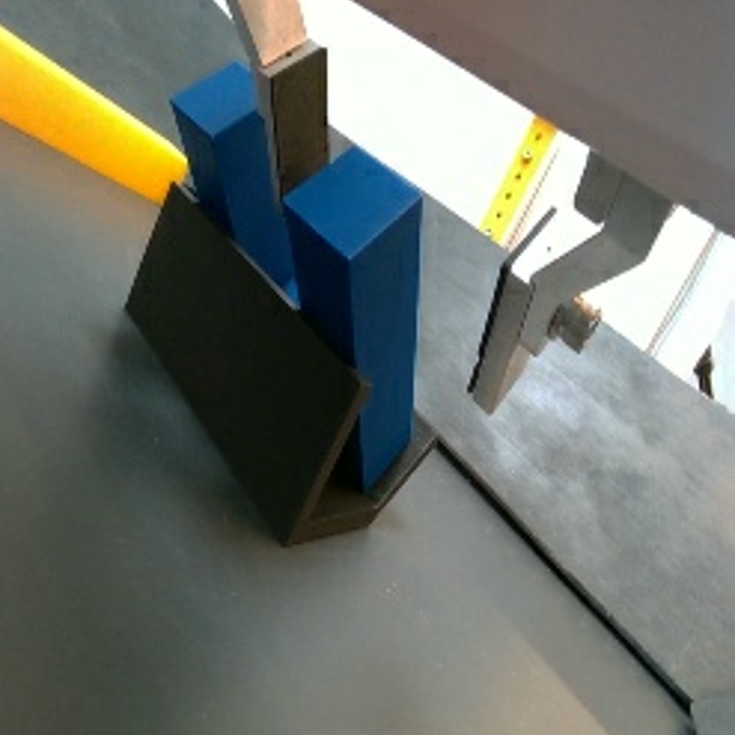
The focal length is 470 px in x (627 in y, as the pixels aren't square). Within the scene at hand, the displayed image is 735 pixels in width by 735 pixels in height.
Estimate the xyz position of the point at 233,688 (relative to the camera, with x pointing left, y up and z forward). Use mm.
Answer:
(29, -53, 101)

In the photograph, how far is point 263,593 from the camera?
0.13 m

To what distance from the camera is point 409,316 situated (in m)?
0.16

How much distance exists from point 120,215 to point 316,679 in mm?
275

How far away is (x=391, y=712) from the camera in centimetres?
12.6

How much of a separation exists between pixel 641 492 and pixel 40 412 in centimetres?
37.5

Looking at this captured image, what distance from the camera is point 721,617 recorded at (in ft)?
0.99

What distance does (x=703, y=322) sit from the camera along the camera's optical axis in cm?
47.3

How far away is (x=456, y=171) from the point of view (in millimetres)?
599

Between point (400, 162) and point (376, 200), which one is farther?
point (400, 162)

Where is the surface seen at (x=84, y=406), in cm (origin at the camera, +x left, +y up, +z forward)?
(8.6, -0.9, 13.9)

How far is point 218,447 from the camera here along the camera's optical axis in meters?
0.17

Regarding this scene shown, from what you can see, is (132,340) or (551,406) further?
(551,406)

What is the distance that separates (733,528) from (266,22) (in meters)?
0.39

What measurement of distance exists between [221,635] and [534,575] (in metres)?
0.23

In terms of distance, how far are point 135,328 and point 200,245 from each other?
1.72 inches

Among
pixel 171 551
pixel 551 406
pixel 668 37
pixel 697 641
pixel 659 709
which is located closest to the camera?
pixel 668 37

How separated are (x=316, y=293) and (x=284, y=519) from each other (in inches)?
2.21

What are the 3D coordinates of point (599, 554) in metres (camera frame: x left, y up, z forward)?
(-0.161, -0.098, 0.324)

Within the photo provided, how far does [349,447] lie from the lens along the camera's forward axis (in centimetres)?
18.6

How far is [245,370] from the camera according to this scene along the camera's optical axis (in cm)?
16.6

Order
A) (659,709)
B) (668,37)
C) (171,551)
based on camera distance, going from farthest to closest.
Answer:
(659,709) > (171,551) > (668,37)

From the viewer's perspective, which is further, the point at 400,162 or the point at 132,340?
the point at 400,162
